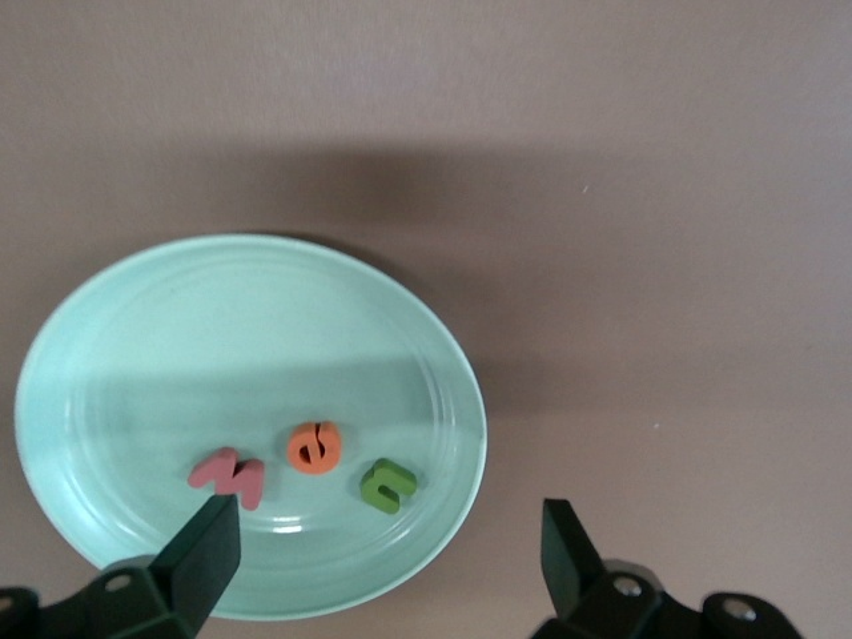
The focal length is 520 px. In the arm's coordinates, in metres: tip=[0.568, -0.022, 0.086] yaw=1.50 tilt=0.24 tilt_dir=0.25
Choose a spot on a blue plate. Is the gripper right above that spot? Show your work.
Blue plate: at (211, 342)
Going straight down, the gripper lands at: (390, 387)
Offset right in the image ≈ -0.079 m
Offset up in the image ≈ 0.026 m
Image right, in the arm's axes = (cos(yaw), sin(yaw)) = (cos(1.50), sin(1.50)) = (0.071, 0.997)
Image up, in the arm's axes = (-sin(yaw), cos(yaw)) = (-0.997, 0.071)
Move = offset right × image right + offset up × image up = -0.079 × (0.071, 0.997) + 0.026 × (-0.997, 0.071) = (-0.032, -0.077) m
New position = tip + move = (0.568, -0.022) + (-0.032, -0.077) = (0.536, -0.099) m
Length of the move = √((-0.032)² + (-0.077)²) = 0.083 m
Lined up (within 0.02 m)? 0.083 ≥ 0.02, so no
